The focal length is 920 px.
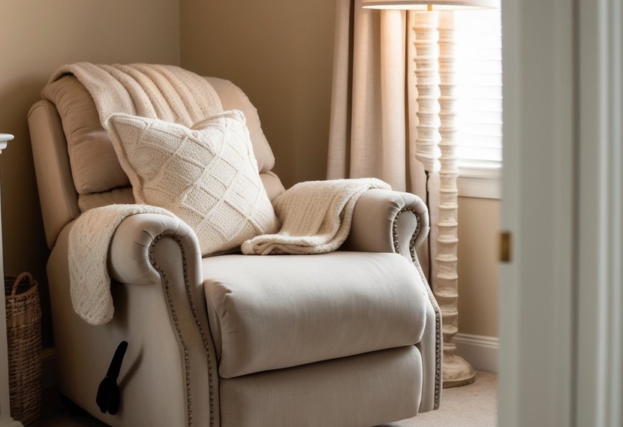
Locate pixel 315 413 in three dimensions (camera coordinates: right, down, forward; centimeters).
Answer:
(1, 53, 241)

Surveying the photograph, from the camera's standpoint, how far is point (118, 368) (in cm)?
245

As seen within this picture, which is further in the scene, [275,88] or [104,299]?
[275,88]

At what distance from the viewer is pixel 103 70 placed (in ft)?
9.78

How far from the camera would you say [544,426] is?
1026 millimetres

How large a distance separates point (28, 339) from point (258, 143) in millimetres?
1031

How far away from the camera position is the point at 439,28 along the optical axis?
315cm

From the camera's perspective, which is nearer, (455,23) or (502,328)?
(502,328)

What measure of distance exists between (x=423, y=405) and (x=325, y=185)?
28.5 inches

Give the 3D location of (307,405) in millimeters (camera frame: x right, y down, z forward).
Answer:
(-11, 501, 2390)

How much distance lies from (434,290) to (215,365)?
1.17m

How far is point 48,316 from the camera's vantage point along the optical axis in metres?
3.23

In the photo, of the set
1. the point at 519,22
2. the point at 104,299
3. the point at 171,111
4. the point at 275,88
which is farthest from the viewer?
the point at 275,88

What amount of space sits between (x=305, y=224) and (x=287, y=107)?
104 centimetres

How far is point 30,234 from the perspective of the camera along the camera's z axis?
3.15 m

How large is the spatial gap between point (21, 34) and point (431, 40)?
1382 mm

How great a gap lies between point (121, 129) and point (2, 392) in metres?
0.80

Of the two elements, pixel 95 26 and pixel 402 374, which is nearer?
pixel 402 374

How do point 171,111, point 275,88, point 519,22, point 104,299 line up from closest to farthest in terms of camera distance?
1. point 519,22
2. point 104,299
3. point 171,111
4. point 275,88

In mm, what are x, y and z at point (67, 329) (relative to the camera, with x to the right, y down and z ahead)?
(-728, 348, 2727)

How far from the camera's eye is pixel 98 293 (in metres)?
2.43

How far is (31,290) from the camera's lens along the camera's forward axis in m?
2.71

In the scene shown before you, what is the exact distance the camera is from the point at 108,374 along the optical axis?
8.10 feet
